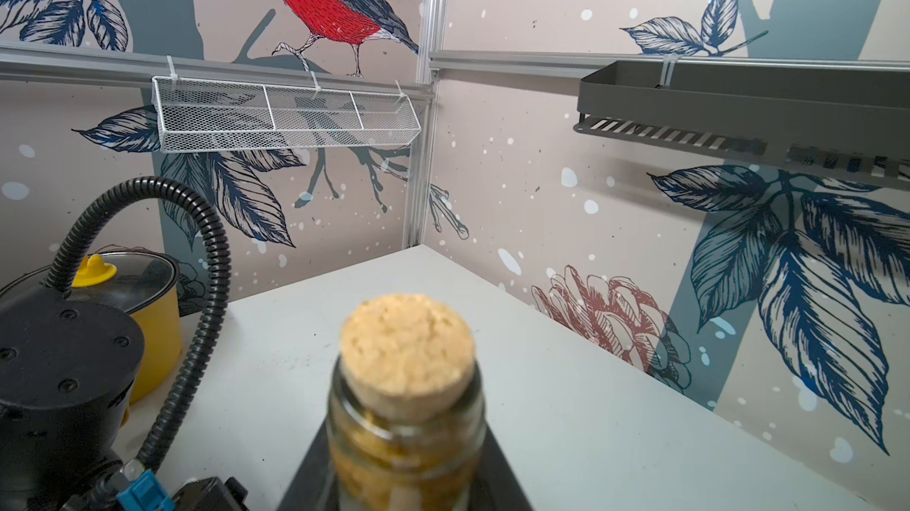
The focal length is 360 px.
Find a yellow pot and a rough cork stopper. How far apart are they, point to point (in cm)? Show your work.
Yellow pot: at (130, 281), depth ≈ 44.1 cm
Rough cork stopper: at (405, 344), depth ≈ 6.1 cm
Difference across the image ≈ 34.0 cm
Depth difference = 44.1 - 6.1 = 38.0 cm
Distance = sqrt(difference across the image^2 + depth difference^2) = sqrt(34.0^2 + 38.0^2) = 51.0 cm
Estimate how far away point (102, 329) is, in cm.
18.1
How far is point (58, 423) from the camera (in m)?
0.151
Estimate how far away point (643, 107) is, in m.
0.403
